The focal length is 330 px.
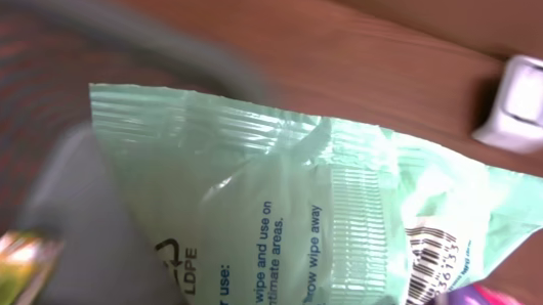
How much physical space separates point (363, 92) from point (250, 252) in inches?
19.69

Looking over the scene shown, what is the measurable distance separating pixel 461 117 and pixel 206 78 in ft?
1.375

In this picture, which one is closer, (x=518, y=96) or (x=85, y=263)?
(x=85, y=263)

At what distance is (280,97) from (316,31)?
132mm

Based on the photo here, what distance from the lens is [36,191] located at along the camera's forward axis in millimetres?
426

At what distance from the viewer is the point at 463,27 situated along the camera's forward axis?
534 mm

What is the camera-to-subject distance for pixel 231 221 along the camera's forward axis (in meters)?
0.070

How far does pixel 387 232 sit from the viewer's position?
7.2 cm

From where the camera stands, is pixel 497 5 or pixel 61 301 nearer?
pixel 61 301

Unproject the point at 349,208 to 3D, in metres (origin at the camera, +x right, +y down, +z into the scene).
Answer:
(0.018, 0.012, 0.073)

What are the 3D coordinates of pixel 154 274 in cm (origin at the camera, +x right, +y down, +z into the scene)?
(-14.5, 15.3, 42.0)

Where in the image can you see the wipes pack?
(293, 201)

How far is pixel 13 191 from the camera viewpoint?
0.436 m

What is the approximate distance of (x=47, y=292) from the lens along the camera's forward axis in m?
0.408

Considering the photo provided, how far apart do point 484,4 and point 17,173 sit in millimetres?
692

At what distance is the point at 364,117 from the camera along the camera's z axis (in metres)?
0.521

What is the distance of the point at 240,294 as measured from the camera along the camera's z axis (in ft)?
0.218

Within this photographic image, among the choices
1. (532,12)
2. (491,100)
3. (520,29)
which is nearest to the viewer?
(532,12)
